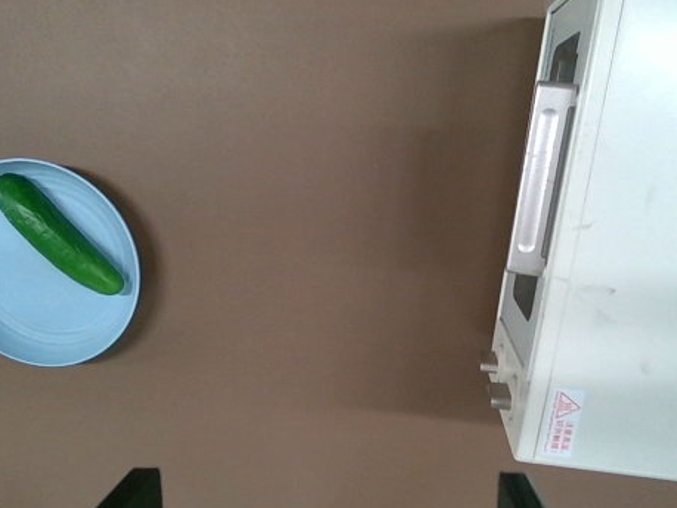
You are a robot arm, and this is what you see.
- Estimate the camera's range to the oven door at [549, 188].
- It's about 38.8 centimetres away.
- From this vantage point, how far off is the spot at [476, 245]?
- The spot at [476, 245] sits about 59.4 centimetres away.
- Give the 3D distance separating the oven door at [549, 188] and the spot at [71, 206].
- About 48.8 centimetres, straight-line.
- What is the depth value of the spot at [62, 161]?
- 62.0 centimetres or so.
- is the spot at [118, 340] more distant from the lens than the spot at [599, 186]
- yes
- I want to know how far the spot at [599, 186] is from the spot at [92, 161].
- Best guess: 49.9 centimetres.
- Estimate, in the real 3D scene, the distance from the spot at [118, 340] to the spot at [62, 161].
- Around 20.3 centimetres.
- What's the camera's distance to the spot at [71, 206]?
- The camera is 62.3 centimetres from the spot at [71, 206].
